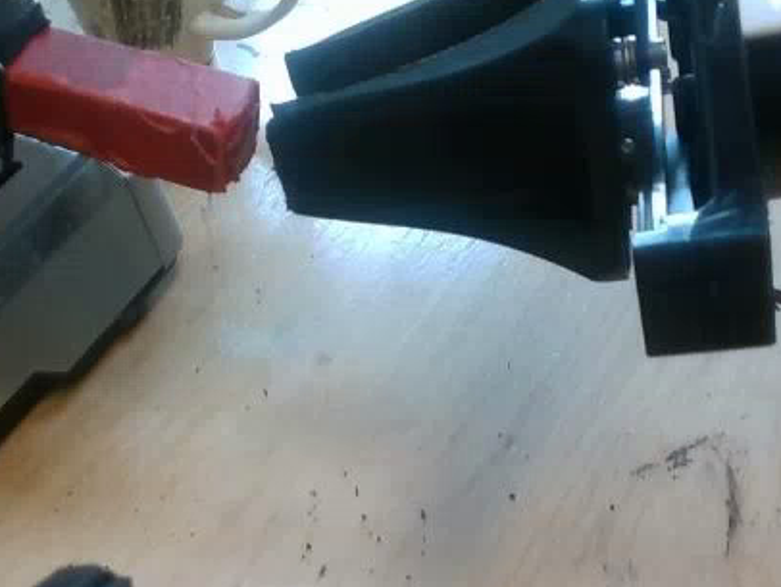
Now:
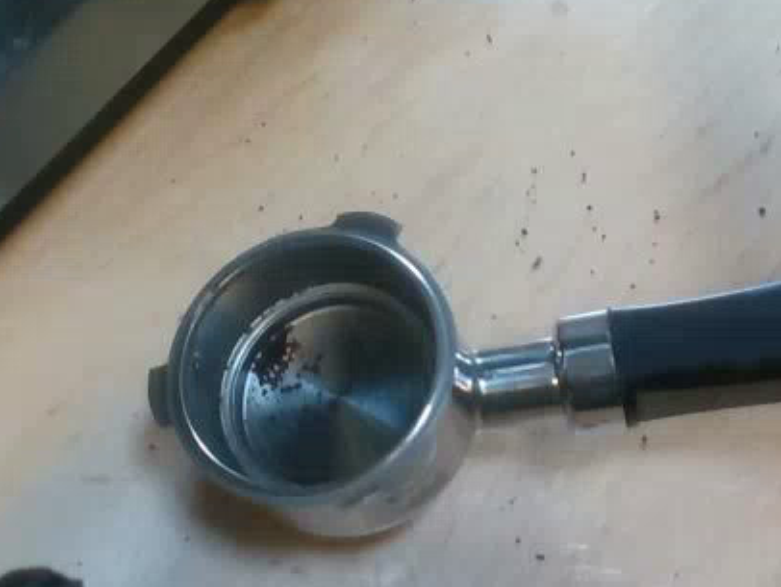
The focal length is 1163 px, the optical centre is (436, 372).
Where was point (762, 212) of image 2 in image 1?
[513, 497]
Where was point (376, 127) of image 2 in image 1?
[171, 480]
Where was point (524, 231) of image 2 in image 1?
[308, 546]
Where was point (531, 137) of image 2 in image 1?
[309, 466]
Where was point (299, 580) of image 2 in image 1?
out of view
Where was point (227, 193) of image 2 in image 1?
[39, 558]
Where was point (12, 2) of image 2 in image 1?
out of view
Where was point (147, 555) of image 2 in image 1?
out of view
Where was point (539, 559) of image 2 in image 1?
out of view
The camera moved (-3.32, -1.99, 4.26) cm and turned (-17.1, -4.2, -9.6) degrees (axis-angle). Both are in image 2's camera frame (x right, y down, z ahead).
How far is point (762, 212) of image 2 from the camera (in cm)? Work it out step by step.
Match in image 1: (513, 497)
Lens distortion: small
With the camera's turn undone = (513, 497) rotated by (17.1, 4.2, 9.6) degrees = (608, 167)
Shift in x = 608 - 762 = -154 px
Pixels from centre = 608 - 436 = 172 px
Depth = (focal length × move right - pixels from centre × move ahead) / shift = (1163 × (-3.32) - 172 × 4.26) / (-154) = (-3861.16 - 732.72) / (-154) = -4593.88 / (-154) = 29.8 cm
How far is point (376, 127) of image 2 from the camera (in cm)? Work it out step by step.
Match in image 1: (171, 480)
Lens distortion: small
With the camera's turn undone = (171, 480) rotated by (17.1, 4.2, 9.6) degrees = (270, 92)
Shift in x = 270 - 376 = -106 px
Pixels from centre = 270 - 436 = -166 px
Depth = (focal length × move right - pixels from centre × move ahead) / shift = (1163 × (-3.32) - (-166) × 4.26) / (-106) = (-3861.16 - (-707.16)) / (-106) = -3154 / (-106) = 29.8 cm
